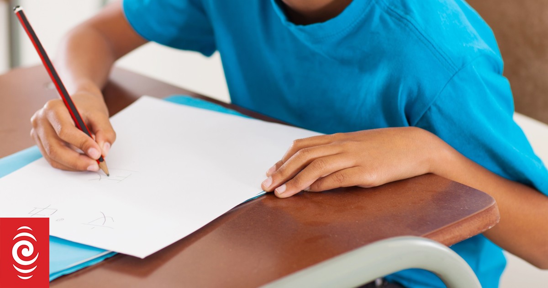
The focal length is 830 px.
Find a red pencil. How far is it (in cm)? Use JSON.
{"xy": [55, 80], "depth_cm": 71.9}
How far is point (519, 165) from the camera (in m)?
0.740
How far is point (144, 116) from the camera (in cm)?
83.4
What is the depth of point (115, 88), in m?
0.950
